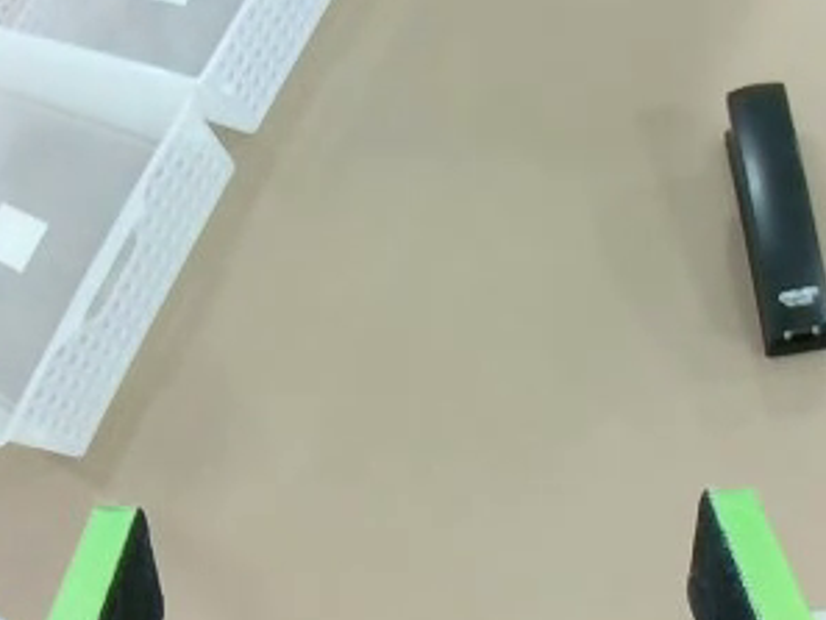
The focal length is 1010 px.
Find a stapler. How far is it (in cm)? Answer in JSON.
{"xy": [777, 221], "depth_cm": 42.0}
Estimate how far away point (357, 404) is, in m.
0.500
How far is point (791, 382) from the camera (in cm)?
43.3
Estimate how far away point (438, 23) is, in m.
0.583
